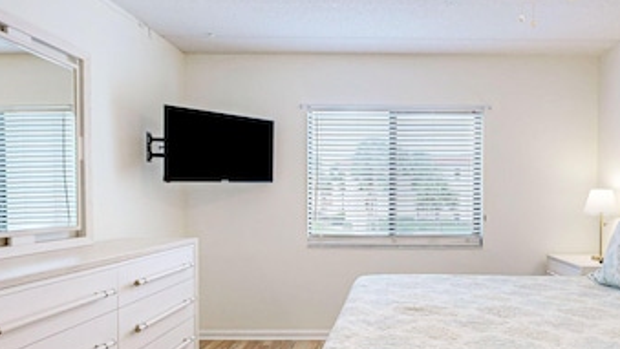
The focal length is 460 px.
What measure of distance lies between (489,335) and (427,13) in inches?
82.9

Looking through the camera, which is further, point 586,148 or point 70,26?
point 586,148

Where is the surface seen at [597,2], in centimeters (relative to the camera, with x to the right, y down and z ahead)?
(174, -104, 261)

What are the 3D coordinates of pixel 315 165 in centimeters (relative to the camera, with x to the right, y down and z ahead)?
(8, -7, 389)

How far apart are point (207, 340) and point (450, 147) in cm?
255

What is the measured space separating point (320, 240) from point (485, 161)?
151cm

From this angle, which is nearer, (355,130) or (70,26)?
(70,26)

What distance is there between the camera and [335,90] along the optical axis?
3.87 metres

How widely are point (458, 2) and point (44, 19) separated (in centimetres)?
220

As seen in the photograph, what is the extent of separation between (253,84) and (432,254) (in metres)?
2.03

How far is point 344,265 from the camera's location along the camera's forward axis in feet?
12.4

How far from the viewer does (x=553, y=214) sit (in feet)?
11.5

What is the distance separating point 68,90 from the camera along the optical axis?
2730mm

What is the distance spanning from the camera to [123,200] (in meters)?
3.25

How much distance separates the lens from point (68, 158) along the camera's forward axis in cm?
270

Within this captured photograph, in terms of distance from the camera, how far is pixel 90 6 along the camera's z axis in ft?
9.71

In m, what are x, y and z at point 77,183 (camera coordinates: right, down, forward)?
(-1.22, 0.06, 2.77)

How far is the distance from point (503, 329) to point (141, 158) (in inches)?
108

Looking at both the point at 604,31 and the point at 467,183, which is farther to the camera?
the point at 467,183

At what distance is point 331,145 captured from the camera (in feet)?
12.8

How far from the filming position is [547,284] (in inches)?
92.3
